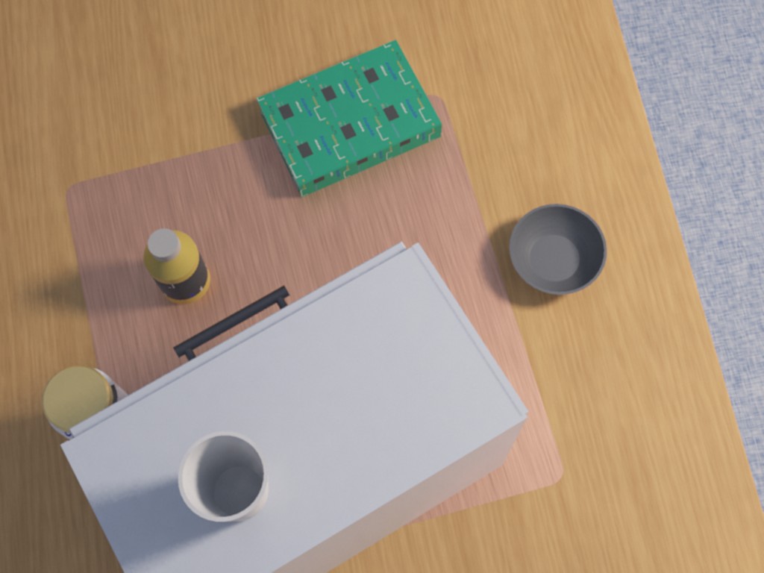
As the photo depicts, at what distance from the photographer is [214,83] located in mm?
1240

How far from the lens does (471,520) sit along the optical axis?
107.5 centimetres

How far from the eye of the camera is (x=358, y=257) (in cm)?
116.8

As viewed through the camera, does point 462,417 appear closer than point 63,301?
Yes

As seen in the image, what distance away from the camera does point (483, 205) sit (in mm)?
1185

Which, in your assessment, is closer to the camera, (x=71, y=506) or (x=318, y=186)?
(x=71, y=506)

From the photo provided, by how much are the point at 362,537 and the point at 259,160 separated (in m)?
0.454

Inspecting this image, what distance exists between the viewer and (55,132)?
1223 millimetres

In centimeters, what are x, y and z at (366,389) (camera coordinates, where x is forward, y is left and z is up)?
(88.0, 1.3, -8.4)

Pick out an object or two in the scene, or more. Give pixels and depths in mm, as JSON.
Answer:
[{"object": "bottle", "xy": [176, 266], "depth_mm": 1072}, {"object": "bowl", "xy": [558, 249], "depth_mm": 1162}]

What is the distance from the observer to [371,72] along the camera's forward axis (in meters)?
1.204

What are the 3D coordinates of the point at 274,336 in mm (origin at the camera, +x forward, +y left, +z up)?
(896, 89, -41)

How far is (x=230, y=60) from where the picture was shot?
124.9 cm

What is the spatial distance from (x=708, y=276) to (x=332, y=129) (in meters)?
0.997

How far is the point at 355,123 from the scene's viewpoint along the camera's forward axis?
118.4cm

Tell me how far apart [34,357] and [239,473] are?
0.387 m

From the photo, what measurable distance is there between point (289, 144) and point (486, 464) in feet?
1.364
